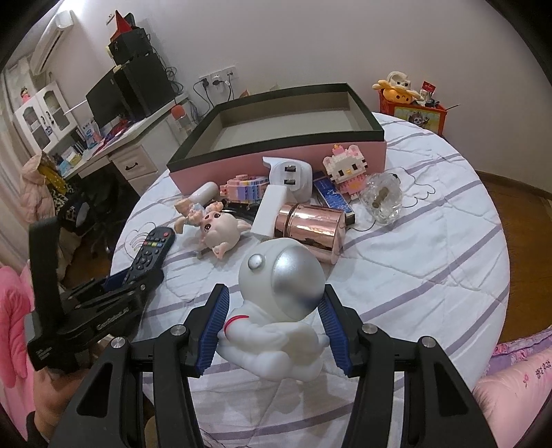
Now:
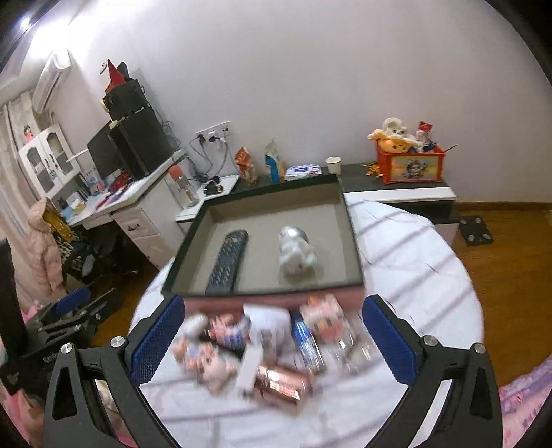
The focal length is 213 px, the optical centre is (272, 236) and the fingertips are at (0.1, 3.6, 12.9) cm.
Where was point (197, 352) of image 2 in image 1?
[204, 209]
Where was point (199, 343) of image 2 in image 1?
[207, 205]
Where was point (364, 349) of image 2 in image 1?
[394, 205]
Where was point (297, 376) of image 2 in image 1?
[329, 214]
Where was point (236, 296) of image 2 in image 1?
[254, 149]
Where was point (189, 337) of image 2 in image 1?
[195, 201]
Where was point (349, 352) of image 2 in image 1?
[378, 204]
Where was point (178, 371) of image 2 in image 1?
[173, 252]
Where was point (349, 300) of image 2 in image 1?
[373, 155]
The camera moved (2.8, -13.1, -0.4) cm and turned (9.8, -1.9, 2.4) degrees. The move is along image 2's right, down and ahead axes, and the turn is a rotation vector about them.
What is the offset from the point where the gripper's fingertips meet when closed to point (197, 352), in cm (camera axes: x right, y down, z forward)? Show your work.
Match in image 1: (204, 209)
Lens distortion: too large to triangulate
Depth by eye ≈ 22.3 cm
Right of the camera ≈ -9.2 cm
Down from the camera ≈ 14.3 cm
Offset = (right, down, depth) - fingertips = (-9.2, 14.3, 22.3) - (0.1, 3.6, 12.9) = (-9.3, 10.7, 9.4) cm
Between the fingers? no
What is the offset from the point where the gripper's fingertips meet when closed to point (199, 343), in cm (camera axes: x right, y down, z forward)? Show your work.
Match in image 1: (207, 205)
Lens distortion: too large to triangulate
Depth by eye ≈ 24.8 cm
Right of the camera ≈ -9.7 cm
Down from the camera ≈ 14.5 cm
Offset = (right, down, depth) - fingertips = (-9.7, 14.5, 24.8) - (0.1, 3.6, 12.9) = (-9.8, 10.9, 11.9) cm
Between the fingers? no
